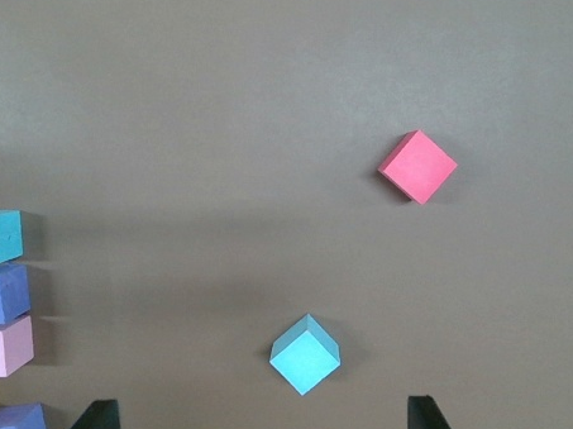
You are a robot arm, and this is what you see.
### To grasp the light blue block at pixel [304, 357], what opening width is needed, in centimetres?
7.4 centimetres

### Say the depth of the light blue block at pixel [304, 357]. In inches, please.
22.7 inches

